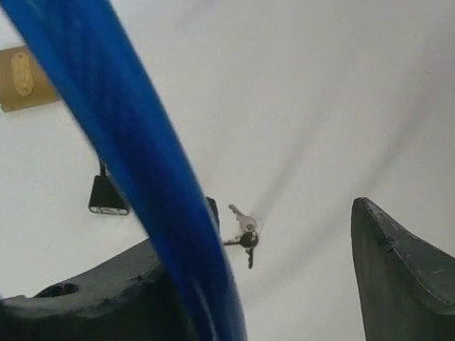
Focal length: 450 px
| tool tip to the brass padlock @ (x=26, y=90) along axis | 24 centimeters |
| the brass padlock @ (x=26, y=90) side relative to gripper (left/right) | left |
